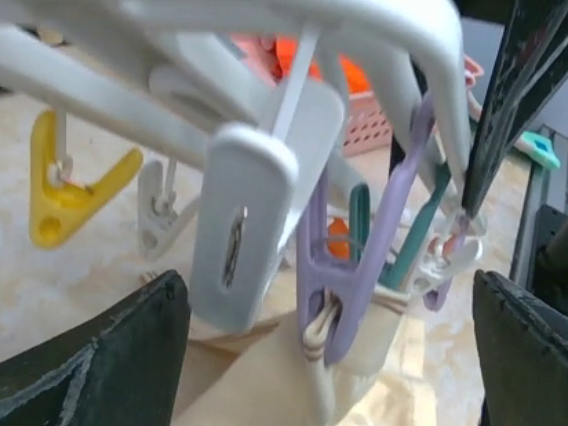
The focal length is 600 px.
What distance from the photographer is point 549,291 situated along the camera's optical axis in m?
0.496

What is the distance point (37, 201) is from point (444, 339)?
31.3cm

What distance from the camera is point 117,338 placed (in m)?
0.102

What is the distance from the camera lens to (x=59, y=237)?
0.719 feet

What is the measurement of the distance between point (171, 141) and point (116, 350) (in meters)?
0.135

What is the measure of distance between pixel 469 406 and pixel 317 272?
0.281m

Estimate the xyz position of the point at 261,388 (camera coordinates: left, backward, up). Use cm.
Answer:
(0.7, -18.1, -5.3)

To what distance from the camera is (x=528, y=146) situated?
2.205ft

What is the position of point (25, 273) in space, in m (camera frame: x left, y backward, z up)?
(0.149, -0.357, -0.035)

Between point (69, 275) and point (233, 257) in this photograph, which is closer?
point (233, 257)

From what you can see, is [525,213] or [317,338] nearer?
[317,338]

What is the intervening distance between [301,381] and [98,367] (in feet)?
0.304

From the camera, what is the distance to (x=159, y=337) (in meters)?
0.124

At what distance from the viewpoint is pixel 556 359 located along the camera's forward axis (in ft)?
0.293

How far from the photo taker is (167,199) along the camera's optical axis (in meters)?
0.269

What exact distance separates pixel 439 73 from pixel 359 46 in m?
0.018

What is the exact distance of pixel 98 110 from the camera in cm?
19.5

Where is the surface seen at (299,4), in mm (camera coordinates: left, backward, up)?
(-3, -91, 32)

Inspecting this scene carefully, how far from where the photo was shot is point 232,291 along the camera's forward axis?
0.395 feet

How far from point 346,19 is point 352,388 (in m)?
0.137

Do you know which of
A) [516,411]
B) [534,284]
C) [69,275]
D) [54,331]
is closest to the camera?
[516,411]

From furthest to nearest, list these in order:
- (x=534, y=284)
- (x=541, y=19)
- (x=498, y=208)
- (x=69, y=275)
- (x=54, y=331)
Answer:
1. (x=498, y=208)
2. (x=534, y=284)
3. (x=69, y=275)
4. (x=54, y=331)
5. (x=541, y=19)

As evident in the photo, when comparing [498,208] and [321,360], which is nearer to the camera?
[321,360]
